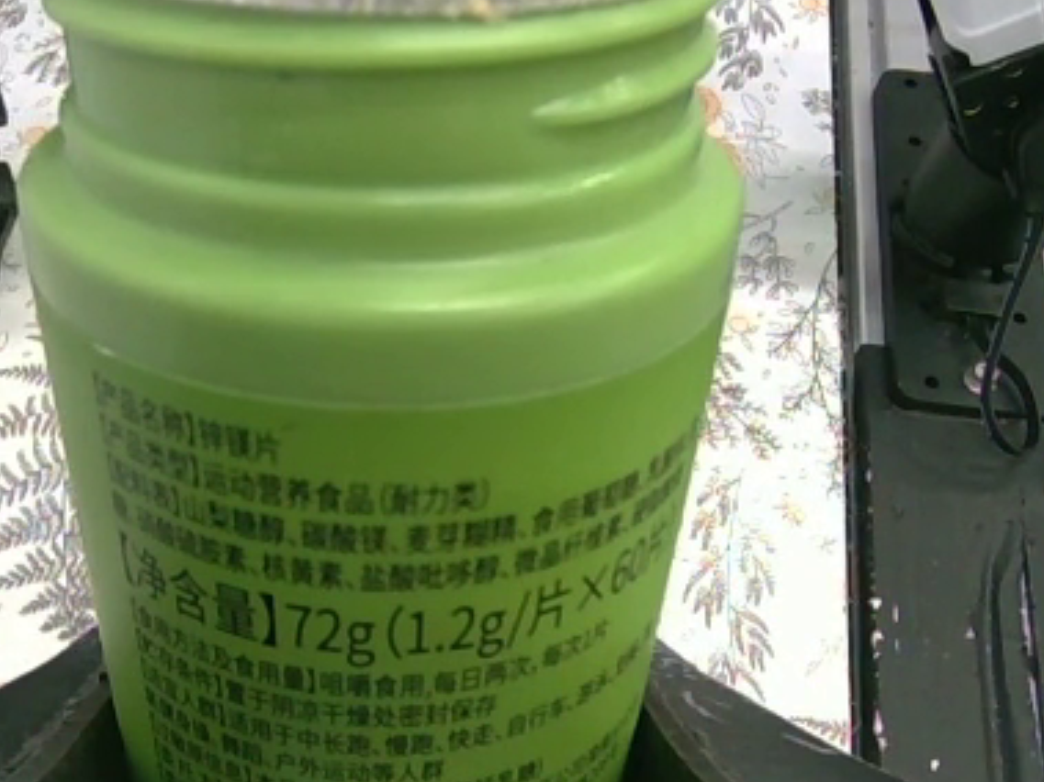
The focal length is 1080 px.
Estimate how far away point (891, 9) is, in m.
0.579
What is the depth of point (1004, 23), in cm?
36.5
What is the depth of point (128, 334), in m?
0.063
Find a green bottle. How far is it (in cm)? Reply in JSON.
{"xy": [381, 199], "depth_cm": 5.6}
